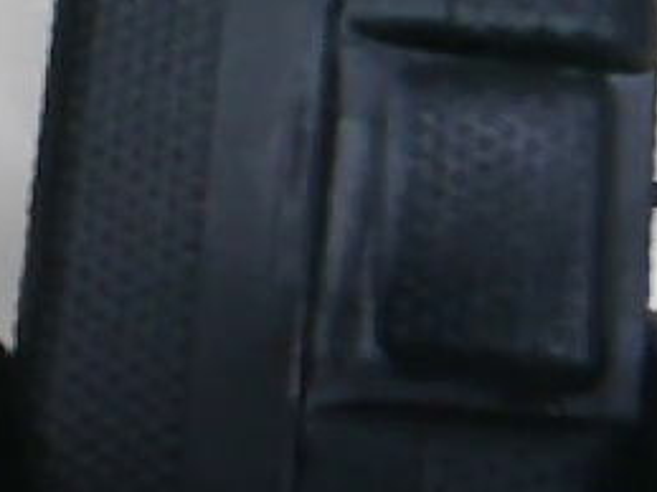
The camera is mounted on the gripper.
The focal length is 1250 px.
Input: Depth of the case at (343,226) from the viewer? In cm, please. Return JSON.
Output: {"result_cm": 10.5}
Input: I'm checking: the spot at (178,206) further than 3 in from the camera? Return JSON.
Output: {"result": true}
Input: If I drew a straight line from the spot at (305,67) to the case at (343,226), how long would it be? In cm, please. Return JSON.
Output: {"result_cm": 1.4}
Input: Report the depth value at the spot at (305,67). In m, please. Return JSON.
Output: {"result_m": 0.105}
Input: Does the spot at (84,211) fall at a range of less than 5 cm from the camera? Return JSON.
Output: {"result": false}
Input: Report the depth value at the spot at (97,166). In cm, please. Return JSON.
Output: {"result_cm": 10.8}
